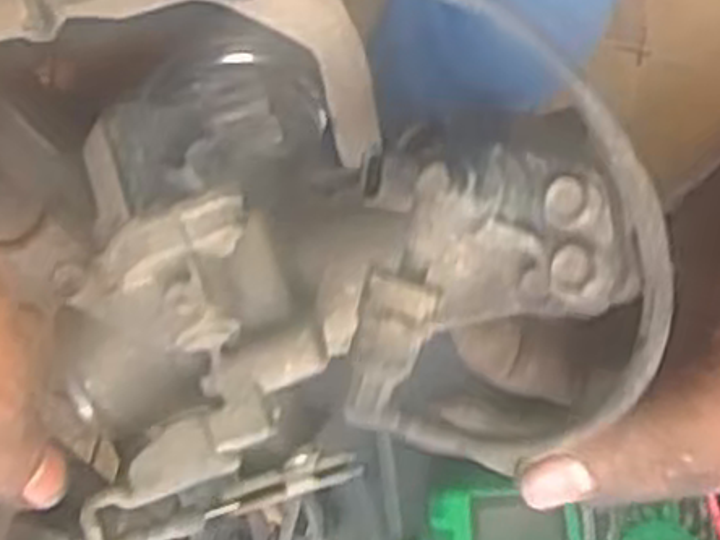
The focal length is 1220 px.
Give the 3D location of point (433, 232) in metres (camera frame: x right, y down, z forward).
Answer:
(0.016, -0.008, 0.265)

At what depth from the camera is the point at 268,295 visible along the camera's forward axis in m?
0.295

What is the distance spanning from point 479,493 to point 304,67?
16.44 inches

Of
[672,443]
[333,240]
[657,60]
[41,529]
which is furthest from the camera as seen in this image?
[657,60]

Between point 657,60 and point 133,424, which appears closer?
point 133,424

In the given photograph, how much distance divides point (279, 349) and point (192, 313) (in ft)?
0.081

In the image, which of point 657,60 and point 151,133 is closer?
point 151,133

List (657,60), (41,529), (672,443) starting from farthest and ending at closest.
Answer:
(657,60) > (41,529) > (672,443)

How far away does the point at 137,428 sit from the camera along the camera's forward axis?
314 mm

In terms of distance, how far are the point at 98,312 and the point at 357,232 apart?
6.7cm

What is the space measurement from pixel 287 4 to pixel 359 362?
0.282ft

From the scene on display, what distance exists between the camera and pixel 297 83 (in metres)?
0.836

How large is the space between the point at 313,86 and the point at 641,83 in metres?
0.252

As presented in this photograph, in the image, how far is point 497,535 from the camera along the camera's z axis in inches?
19.17

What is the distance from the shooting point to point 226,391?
0.947 feet

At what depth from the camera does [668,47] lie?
93.1cm

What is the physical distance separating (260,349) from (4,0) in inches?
3.90

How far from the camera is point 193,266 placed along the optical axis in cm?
27.6

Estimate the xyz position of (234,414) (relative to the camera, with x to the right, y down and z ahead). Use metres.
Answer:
(-0.030, 0.034, 0.287)

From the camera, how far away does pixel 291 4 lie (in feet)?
0.936

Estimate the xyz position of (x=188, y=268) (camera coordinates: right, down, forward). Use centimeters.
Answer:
(-3.9, 0.0, 27.6)

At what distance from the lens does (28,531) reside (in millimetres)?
364

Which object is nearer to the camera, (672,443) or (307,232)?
(672,443)
